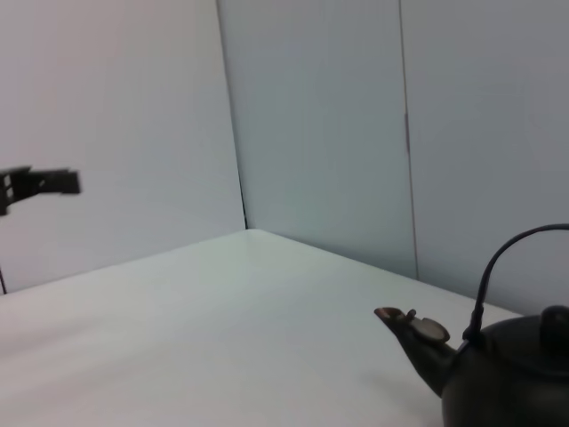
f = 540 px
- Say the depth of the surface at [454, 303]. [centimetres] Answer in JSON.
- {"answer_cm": 58.7}
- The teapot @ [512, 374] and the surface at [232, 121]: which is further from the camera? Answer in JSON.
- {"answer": "surface at [232, 121]"}
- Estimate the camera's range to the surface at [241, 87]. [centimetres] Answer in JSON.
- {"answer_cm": 91.3}
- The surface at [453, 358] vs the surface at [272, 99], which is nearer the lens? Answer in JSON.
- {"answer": "surface at [453, 358]"}
